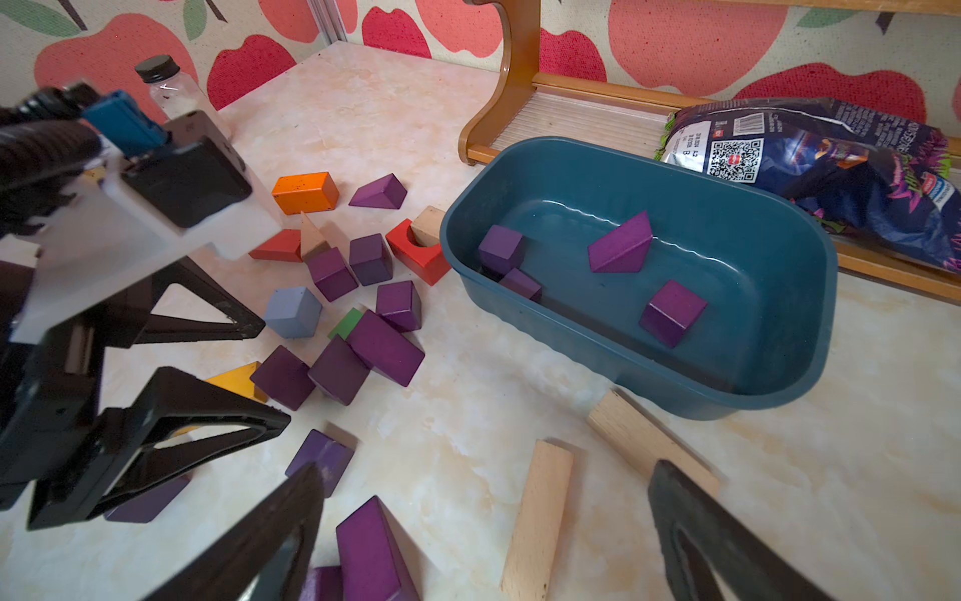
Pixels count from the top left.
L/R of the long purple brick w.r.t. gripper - Left
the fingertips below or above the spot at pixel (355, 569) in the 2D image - Above
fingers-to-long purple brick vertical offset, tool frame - 12.5 centimetres down
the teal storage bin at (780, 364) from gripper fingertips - 20.8 centimetres
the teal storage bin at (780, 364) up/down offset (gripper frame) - 4.1 centimetres down
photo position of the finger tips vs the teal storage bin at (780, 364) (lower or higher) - Lower
